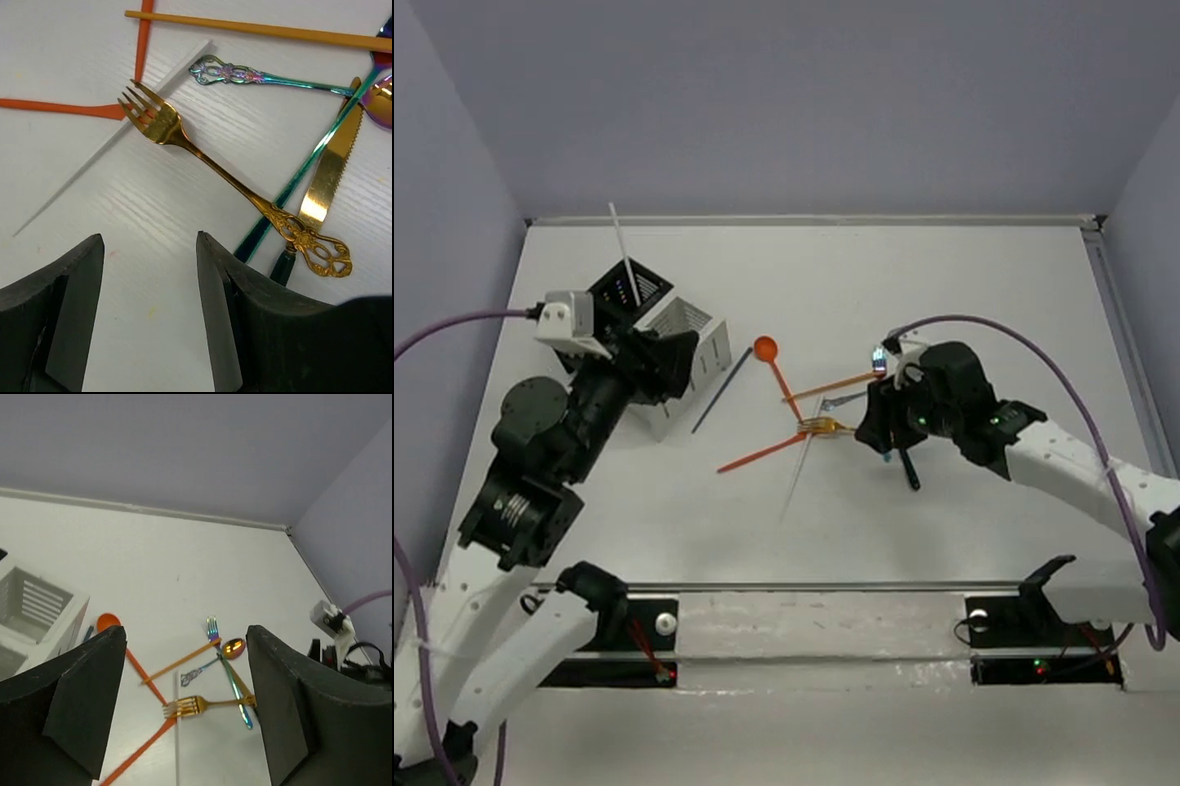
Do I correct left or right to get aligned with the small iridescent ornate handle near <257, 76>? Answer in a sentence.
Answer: Aligning the TCP with the small iridescent ornate handle near <257, 76> requires a shift to the right.
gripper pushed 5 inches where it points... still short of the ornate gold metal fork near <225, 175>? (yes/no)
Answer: No
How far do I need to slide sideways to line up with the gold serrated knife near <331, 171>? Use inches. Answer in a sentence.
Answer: The arm's lateral step to align the jaws with the gold serrated knife near <331, 171> is 4.4 inches to the right.
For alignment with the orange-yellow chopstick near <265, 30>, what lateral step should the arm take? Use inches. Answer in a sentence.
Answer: The left/right gap between the gripper fingers and the orange-yellow chopstick near <265, 30> measures 2.9 inches to the right.
